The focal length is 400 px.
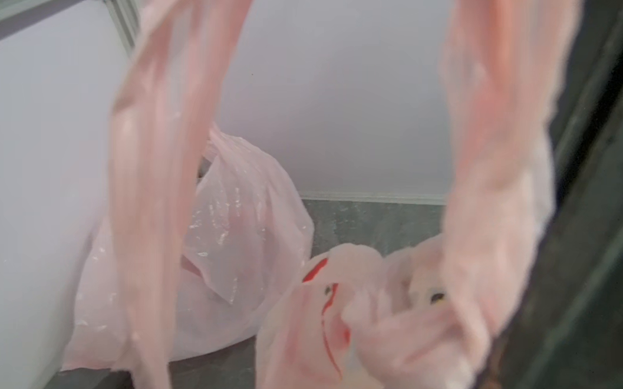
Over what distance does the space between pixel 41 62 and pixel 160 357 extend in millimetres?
569

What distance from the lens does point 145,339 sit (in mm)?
88

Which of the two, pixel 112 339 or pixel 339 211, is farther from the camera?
pixel 339 211

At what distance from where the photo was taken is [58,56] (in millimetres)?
528

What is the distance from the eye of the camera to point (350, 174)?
69.0 cm

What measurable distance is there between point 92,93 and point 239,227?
0.989 feet

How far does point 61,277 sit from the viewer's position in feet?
1.796

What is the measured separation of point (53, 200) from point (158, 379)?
0.550 meters

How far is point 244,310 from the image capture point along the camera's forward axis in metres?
0.473

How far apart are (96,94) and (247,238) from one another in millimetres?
324

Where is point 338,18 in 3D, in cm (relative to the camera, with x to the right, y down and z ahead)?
(3.7, -23.6, 55.3)

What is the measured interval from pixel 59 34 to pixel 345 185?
489 mm

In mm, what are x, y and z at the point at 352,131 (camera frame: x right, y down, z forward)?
(65, -98, 645)

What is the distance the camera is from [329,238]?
596 mm

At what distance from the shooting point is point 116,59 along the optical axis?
0.621m

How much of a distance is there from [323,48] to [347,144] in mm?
153

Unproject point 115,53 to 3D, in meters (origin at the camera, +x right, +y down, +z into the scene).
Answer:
(-0.321, -0.216, 0.618)

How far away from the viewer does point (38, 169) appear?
0.510 m

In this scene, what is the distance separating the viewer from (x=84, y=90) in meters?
0.570
